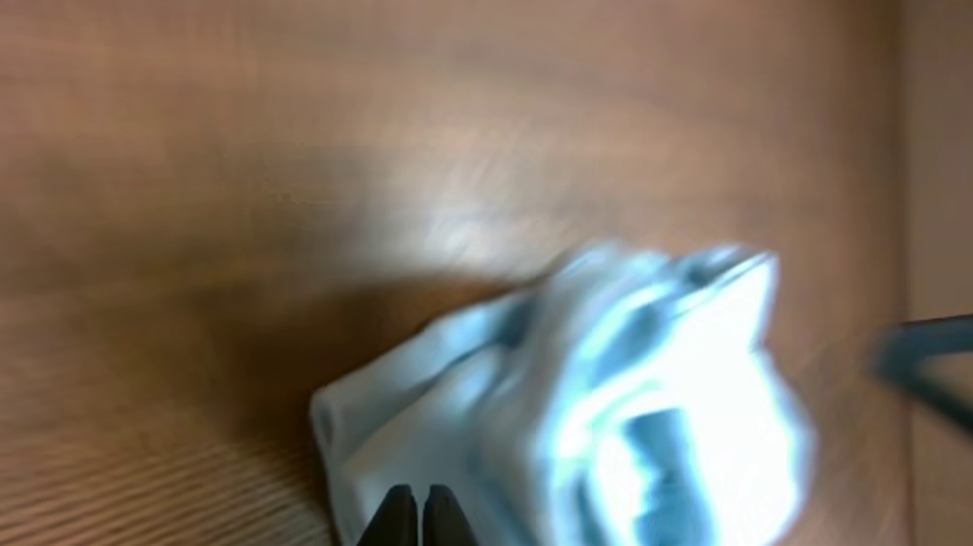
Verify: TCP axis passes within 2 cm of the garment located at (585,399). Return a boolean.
false
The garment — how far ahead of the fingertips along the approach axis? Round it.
2 cm
